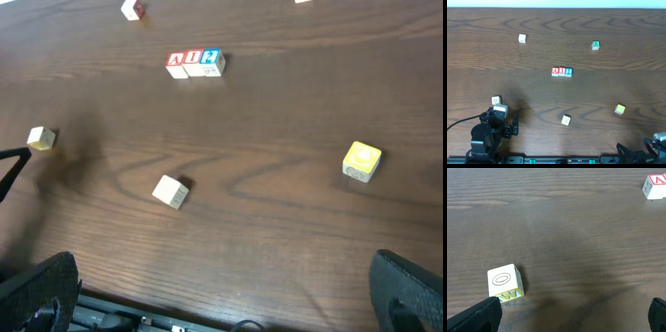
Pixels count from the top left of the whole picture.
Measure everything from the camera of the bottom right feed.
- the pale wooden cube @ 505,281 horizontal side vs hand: left
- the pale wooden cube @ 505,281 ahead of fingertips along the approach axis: 6.7 cm
